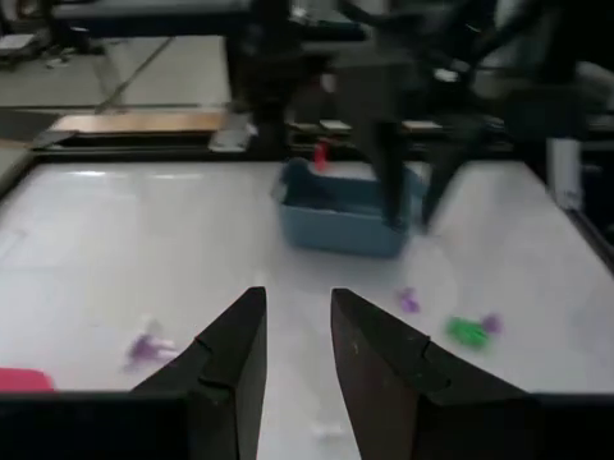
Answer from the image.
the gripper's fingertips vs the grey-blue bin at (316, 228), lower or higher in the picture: Lower
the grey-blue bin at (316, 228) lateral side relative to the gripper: Right
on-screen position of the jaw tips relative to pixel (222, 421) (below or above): Above
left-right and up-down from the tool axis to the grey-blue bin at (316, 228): Right by 45 millimeters / down by 85 millimeters
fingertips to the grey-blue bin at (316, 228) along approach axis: 309 millimeters
